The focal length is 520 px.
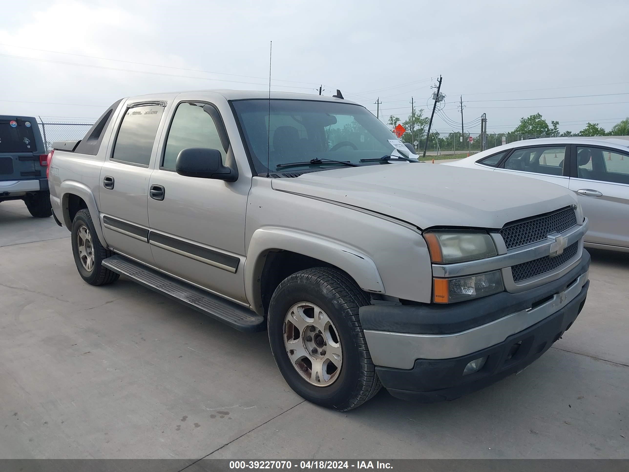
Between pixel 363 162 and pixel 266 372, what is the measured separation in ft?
5.34

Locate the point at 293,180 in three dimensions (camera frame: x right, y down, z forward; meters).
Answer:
(-0.13, -0.34, 3.14)

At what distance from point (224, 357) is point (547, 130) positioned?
57.3 meters

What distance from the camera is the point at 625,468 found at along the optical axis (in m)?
2.47

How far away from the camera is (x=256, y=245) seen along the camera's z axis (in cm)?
314

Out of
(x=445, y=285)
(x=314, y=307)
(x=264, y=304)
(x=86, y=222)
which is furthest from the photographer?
(x=86, y=222)

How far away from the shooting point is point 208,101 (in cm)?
377

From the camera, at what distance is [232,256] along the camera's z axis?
11.1ft

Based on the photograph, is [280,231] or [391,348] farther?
[280,231]

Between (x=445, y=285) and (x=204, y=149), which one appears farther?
(x=204, y=149)

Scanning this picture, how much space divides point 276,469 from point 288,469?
6cm

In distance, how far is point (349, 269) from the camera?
2.62m

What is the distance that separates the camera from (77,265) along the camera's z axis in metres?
5.58

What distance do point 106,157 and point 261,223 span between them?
2411 millimetres

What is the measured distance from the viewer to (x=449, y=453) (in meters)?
2.60

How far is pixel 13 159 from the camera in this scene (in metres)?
9.41

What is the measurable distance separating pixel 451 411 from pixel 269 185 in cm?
170

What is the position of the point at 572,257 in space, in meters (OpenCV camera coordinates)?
(1.56, 0.13, 3.14)

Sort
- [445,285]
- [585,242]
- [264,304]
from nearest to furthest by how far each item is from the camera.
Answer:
[445,285], [264,304], [585,242]

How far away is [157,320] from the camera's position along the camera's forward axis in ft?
14.7

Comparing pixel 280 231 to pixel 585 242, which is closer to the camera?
pixel 280 231

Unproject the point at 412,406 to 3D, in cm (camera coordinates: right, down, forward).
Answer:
(57, 100, 306)

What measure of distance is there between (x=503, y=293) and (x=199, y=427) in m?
1.77
